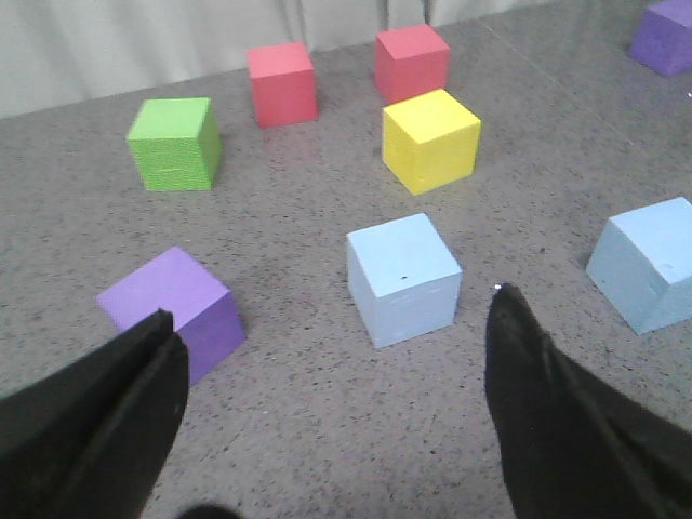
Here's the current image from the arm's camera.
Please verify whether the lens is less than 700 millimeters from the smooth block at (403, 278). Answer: Yes.
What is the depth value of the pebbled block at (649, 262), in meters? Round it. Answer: 0.33 meters.
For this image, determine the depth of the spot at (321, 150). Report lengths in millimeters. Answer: 524 millimeters.
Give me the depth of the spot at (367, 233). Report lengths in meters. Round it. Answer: 0.36 meters.
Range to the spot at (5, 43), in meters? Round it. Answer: 0.55 meters.
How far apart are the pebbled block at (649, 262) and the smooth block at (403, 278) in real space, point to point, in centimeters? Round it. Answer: 15 centimeters.
